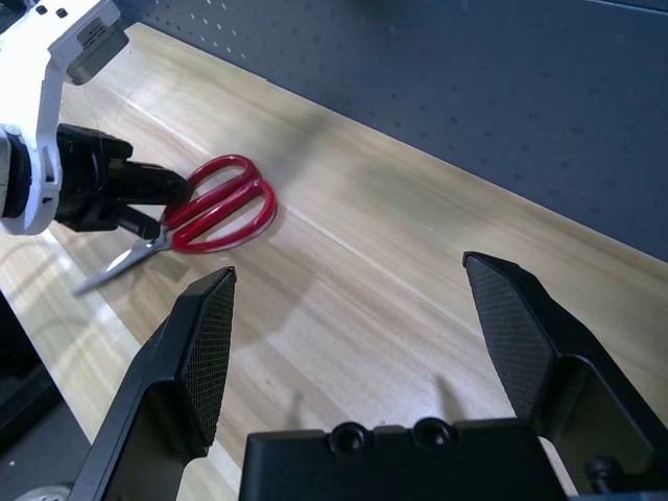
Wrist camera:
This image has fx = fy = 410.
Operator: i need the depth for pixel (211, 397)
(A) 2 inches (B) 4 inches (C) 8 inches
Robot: B
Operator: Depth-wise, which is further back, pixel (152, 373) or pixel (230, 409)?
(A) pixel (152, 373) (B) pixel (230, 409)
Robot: B
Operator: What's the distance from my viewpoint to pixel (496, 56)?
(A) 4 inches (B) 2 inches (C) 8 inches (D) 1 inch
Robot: C
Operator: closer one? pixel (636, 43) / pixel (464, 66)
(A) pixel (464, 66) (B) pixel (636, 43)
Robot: B
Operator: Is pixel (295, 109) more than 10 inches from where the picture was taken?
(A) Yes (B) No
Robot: A
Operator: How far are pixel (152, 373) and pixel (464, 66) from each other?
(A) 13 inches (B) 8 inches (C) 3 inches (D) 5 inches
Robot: B
